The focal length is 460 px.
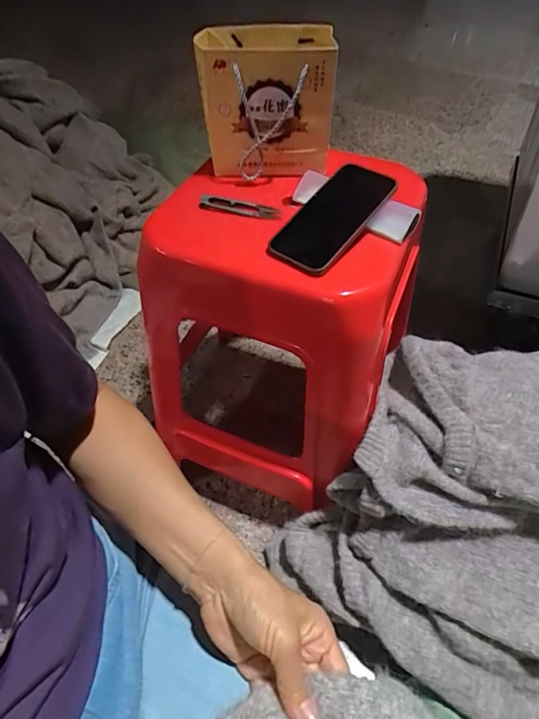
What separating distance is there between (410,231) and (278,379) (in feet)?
1.707

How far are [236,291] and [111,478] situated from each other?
23.5 centimetres

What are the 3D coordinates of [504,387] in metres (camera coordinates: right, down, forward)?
(0.312, 0.038, 0.610)

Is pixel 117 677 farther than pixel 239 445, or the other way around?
pixel 239 445

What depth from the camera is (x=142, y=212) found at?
126.1 centimetres

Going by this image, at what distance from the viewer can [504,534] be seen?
1.985 feet

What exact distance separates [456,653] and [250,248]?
1.919 ft

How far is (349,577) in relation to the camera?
645 millimetres

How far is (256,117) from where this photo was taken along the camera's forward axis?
541 millimetres

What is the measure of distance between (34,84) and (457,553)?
1.434 metres

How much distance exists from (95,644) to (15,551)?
0.119 metres

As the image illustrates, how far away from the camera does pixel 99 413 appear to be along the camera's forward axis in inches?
15.43

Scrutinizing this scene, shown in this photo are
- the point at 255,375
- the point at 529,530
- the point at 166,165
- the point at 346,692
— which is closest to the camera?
the point at 346,692

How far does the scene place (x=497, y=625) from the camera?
57.8 cm

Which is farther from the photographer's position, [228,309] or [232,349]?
[232,349]

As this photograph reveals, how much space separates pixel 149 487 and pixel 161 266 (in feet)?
0.887

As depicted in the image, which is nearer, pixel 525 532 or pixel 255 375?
pixel 525 532

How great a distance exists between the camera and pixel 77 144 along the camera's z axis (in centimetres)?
120.6

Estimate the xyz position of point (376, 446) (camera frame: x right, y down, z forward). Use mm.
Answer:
(140, 114, 604)

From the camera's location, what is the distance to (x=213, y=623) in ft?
1.141

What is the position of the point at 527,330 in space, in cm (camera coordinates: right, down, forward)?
(60.5, -6.8, 107.7)

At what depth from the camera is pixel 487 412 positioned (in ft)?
1.956

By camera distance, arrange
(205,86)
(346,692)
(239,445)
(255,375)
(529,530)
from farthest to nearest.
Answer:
1. (255,375)
2. (239,445)
3. (529,530)
4. (205,86)
5. (346,692)
